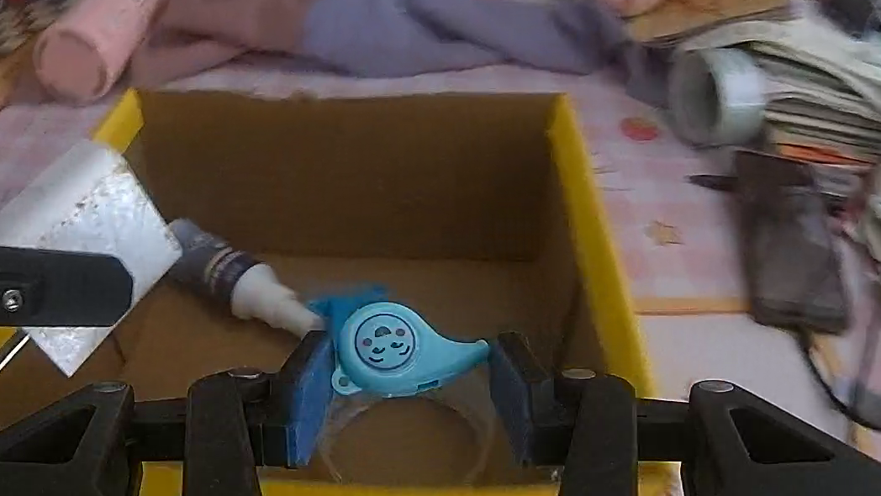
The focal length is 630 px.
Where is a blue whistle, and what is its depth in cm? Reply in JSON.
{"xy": [388, 352], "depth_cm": 14.3}
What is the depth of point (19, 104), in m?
0.56
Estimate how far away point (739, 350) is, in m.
0.33
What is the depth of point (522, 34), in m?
0.61
